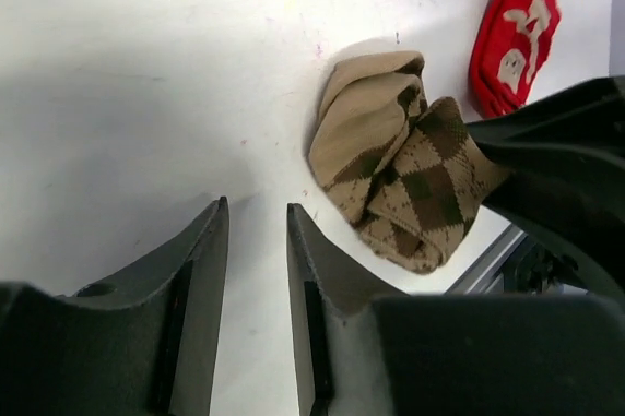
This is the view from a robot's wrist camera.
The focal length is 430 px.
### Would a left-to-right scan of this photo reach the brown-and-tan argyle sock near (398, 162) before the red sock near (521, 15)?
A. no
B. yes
B

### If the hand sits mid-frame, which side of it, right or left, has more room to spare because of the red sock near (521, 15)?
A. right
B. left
B

